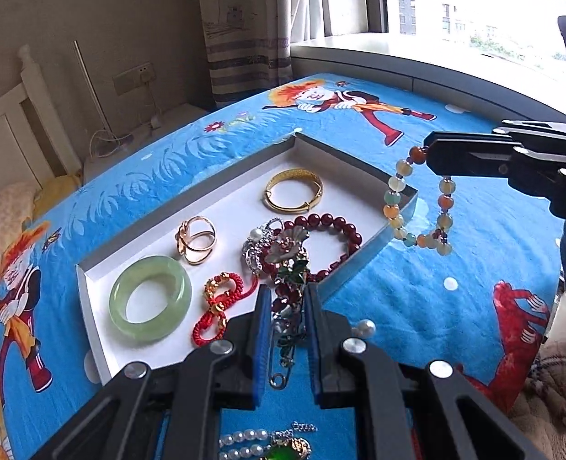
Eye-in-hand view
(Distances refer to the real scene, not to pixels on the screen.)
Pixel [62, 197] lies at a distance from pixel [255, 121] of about 29.4 in.
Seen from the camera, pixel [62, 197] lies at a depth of 28.6 in.
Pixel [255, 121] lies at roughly 17.6 in from the camera.
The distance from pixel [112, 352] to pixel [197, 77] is 46.7 in.
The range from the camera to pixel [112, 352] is 7.3 in.
